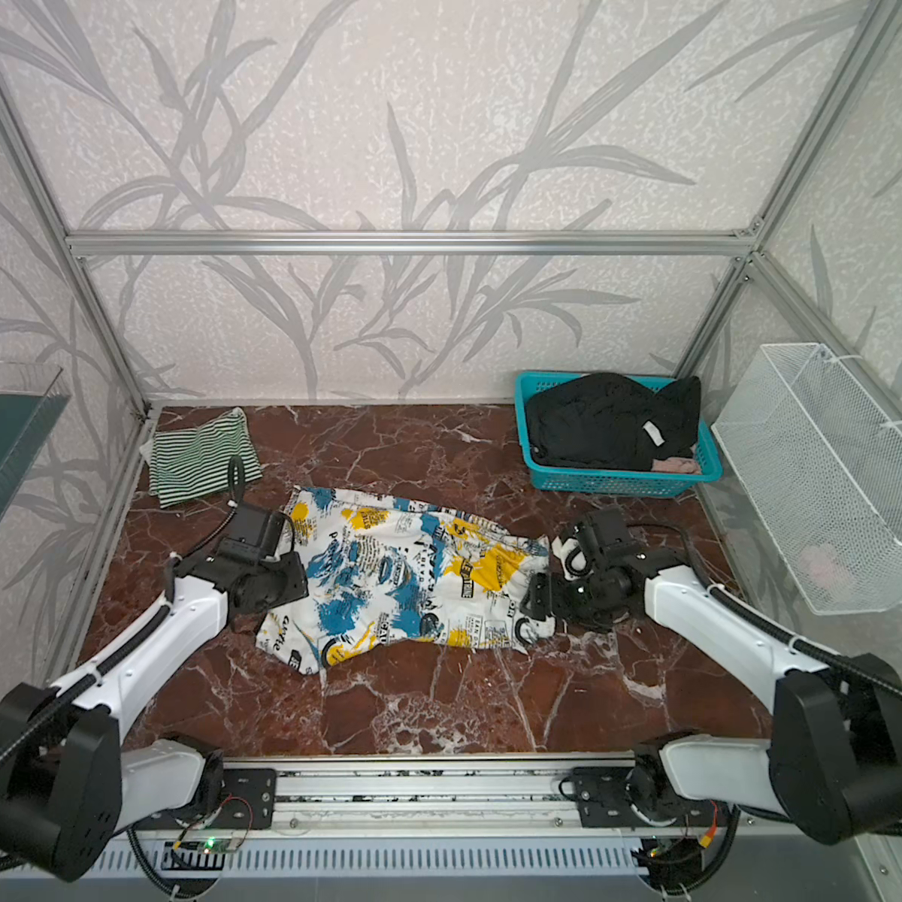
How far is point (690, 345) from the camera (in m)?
1.154
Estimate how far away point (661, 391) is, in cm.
115.2
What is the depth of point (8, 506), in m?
0.673
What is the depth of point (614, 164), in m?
0.898
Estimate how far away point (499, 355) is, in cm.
120.1
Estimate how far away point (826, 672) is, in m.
0.456
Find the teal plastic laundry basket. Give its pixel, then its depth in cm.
(674, 476), 102.7 cm
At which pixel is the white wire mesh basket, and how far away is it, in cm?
(870, 522), 62.5 cm
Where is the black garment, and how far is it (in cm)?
(609, 422), 106.6 cm
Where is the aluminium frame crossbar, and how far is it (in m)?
(80, 242), 0.957 m
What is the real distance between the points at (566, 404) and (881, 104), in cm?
60.7
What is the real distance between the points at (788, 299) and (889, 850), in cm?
78.2
